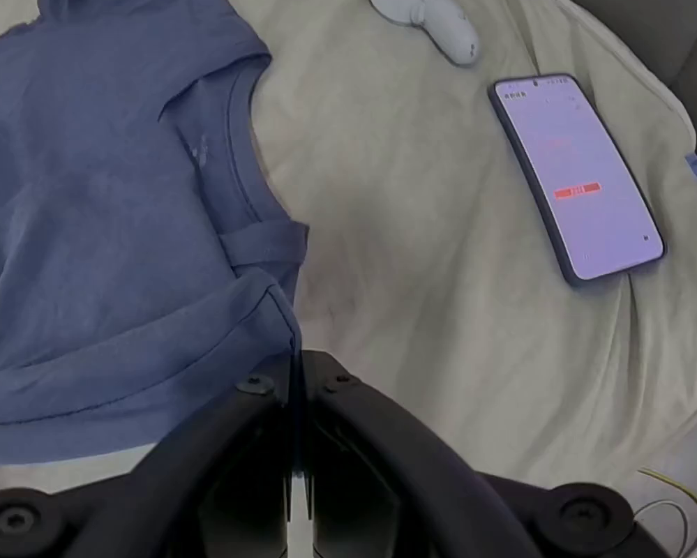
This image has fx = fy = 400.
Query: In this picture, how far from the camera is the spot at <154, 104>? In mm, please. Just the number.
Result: 227
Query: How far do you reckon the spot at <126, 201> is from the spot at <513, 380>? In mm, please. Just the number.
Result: 230
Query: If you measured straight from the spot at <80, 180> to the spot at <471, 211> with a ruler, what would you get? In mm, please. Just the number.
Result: 240
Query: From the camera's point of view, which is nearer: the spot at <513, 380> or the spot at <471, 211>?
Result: spot at <513, 380>
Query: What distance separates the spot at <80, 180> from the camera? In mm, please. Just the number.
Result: 203
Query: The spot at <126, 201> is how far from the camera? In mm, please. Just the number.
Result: 202
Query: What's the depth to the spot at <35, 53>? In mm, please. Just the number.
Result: 242
